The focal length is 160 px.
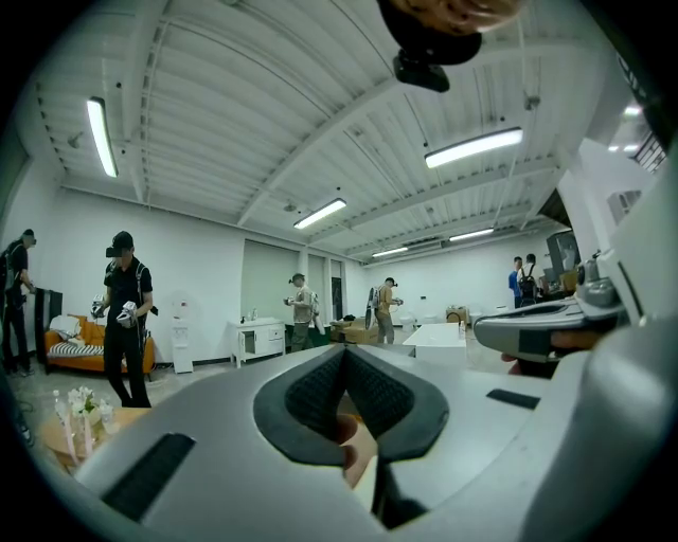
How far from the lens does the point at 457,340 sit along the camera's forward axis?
1547 millimetres

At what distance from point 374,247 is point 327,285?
5.930 feet

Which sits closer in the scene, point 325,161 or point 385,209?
point 325,161

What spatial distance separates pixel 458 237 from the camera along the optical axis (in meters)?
3.528

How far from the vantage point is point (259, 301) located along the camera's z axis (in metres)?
3.167

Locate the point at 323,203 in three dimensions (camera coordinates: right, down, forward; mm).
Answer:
(-353, -1152, 2722)

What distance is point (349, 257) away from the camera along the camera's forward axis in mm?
5520

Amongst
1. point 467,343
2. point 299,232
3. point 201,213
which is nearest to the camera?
point 201,213

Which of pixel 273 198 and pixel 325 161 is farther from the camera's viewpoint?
pixel 273 198

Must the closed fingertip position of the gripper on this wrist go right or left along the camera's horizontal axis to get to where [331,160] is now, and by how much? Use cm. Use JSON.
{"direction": "left", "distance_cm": 16.4}

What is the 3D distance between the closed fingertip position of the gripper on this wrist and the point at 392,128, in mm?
2033

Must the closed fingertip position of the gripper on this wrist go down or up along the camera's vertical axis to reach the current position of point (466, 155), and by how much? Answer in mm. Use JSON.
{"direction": "up", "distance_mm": 1250}

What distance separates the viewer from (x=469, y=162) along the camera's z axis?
165.2 cm

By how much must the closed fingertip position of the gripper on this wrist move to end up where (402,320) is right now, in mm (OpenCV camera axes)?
(1823, 1574, 4618)

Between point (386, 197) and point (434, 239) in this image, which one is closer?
point (386, 197)

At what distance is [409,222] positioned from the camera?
3.556 m

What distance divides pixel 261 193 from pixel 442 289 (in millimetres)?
5152

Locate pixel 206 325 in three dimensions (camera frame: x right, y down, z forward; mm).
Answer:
(-2393, 998, 2201)

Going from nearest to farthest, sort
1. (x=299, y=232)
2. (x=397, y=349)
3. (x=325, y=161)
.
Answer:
(x=397, y=349) → (x=325, y=161) → (x=299, y=232)

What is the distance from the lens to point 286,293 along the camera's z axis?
376.8cm

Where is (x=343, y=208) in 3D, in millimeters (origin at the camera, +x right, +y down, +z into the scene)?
(5, -1132, 2886)

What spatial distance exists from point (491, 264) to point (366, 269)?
13.436ft

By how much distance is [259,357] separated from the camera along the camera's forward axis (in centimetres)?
261.9

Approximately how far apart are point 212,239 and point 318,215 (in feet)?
6.900

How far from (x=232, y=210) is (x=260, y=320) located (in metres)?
2.196

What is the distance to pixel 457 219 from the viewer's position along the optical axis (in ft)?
10.866

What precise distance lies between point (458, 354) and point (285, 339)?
3.186 metres
